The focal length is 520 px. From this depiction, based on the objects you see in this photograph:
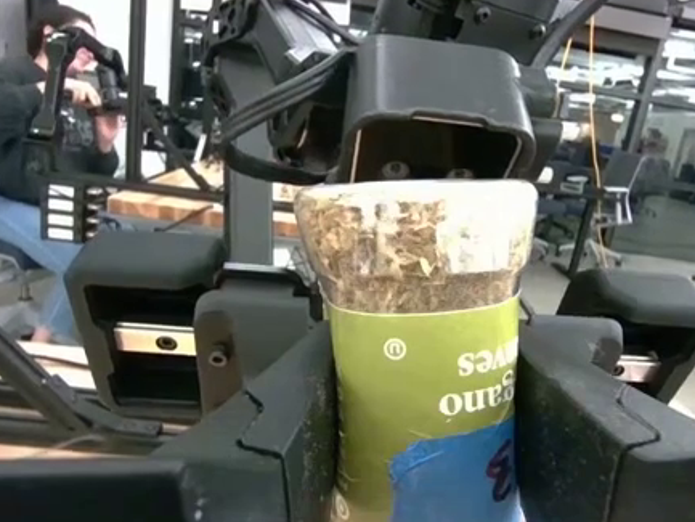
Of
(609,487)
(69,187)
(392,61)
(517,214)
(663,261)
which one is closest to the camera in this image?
(609,487)

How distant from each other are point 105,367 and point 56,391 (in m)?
0.380

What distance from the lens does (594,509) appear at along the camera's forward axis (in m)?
0.064

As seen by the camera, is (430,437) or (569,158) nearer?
(430,437)

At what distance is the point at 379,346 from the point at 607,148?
17.168ft

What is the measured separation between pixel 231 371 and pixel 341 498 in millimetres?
62

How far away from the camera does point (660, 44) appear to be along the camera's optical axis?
451.9cm

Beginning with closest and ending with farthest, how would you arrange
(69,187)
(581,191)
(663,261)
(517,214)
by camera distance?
(517,214), (69,187), (581,191), (663,261)

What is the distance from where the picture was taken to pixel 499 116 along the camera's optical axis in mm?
131

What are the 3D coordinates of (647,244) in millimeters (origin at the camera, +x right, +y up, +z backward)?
(2975, 160, -4988)

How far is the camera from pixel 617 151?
4.403m

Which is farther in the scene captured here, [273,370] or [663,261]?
[663,261]

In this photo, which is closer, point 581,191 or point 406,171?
point 406,171

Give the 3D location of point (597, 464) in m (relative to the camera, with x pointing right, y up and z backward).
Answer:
(0.031, -0.025, -0.062)

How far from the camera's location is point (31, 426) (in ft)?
1.602

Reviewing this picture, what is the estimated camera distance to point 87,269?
0.138 meters

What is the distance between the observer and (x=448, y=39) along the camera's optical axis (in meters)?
0.185

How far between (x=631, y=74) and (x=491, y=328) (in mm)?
5484

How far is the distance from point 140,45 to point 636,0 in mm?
4662

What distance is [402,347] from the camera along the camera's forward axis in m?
0.080

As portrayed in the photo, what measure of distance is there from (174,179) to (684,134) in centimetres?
492.6

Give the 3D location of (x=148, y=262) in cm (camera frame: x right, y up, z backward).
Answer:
(-5.2, 0.0, -14.1)

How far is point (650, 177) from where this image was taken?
484.8 cm
